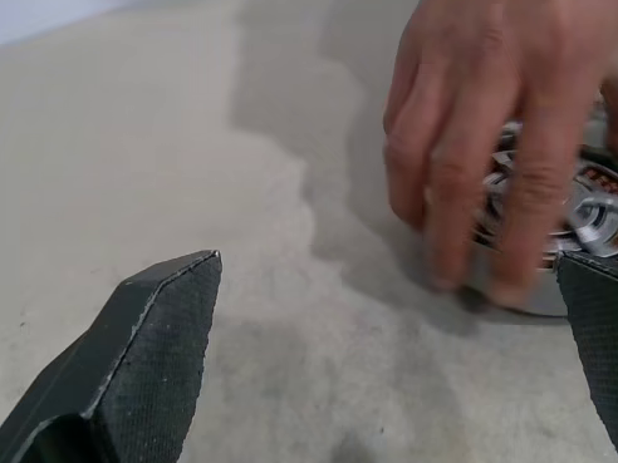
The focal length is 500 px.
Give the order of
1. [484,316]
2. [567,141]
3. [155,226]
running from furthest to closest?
[155,226] > [484,316] > [567,141]

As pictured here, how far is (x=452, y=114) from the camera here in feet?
0.565

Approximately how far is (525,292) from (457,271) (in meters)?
0.025

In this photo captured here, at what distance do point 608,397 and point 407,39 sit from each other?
0.513 ft

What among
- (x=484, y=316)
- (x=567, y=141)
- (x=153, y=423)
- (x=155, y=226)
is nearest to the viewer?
(x=153, y=423)

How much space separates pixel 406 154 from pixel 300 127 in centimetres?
16.9

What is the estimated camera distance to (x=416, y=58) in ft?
0.620

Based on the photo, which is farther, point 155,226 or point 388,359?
point 155,226

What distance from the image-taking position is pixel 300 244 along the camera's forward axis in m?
0.246

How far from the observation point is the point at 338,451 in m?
0.163

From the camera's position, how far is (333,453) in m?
0.163

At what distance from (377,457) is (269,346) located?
0.062 m

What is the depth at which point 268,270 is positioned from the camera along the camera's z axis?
23.5cm

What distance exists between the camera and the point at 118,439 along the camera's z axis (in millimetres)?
63

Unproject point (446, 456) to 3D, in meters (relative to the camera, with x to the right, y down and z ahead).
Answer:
(0.045, 0.073, 0.156)

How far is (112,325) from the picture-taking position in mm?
71

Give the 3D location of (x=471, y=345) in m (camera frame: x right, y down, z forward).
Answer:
(0.063, 0.044, 0.186)

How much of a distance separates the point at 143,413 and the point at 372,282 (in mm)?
158

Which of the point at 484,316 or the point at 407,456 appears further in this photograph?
the point at 484,316

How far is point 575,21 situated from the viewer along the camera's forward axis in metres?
0.152

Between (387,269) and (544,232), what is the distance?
3.03 inches

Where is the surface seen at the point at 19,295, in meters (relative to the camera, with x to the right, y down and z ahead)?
(-0.141, 0.031, 0.247)

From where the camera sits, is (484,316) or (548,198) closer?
(548,198)
